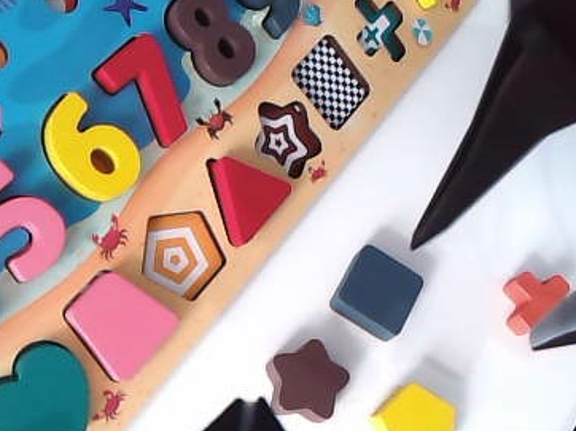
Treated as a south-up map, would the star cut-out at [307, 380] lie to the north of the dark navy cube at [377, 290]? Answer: Yes.
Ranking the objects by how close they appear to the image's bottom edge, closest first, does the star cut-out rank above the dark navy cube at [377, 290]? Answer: Yes.
